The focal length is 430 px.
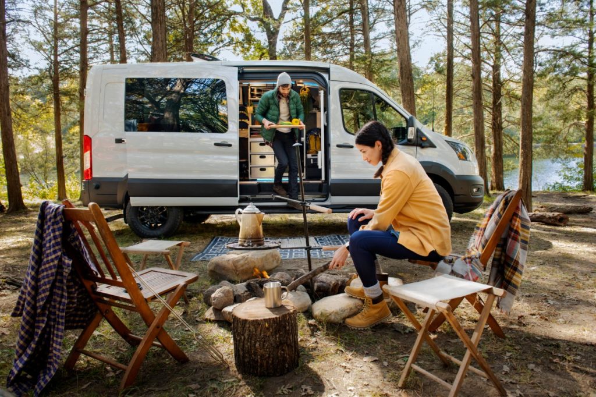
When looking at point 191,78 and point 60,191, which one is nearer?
point 191,78

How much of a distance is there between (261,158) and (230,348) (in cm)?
461

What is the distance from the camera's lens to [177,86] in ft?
19.1

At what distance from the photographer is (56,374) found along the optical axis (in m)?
2.47

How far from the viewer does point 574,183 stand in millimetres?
17812

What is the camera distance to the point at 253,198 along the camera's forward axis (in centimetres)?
614

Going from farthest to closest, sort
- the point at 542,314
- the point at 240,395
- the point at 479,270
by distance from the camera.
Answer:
the point at 542,314, the point at 479,270, the point at 240,395

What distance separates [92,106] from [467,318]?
16.6ft

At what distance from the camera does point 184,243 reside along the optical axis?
3.86 m

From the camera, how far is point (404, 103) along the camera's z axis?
8.14 m

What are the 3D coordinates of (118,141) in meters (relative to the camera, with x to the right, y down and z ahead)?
(-2.34, -0.75, 5.66)

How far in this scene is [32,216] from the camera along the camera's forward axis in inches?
354

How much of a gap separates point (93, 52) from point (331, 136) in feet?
43.0

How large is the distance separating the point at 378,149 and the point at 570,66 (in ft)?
44.0

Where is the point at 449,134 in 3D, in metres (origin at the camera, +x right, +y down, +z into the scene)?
(4.12, -1.73, 11.82)

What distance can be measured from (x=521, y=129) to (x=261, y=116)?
5019 mm

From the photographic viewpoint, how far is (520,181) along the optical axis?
26.7 feet

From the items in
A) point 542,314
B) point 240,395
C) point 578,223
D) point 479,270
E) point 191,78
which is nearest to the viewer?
point 240,395

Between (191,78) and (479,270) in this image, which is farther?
(191,78)

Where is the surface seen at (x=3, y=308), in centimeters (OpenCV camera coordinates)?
(-236, 88, 349)

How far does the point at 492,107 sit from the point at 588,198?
14.3 ft

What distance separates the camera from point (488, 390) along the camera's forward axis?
224 centimetres

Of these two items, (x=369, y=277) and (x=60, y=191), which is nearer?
(x=369, y=277)
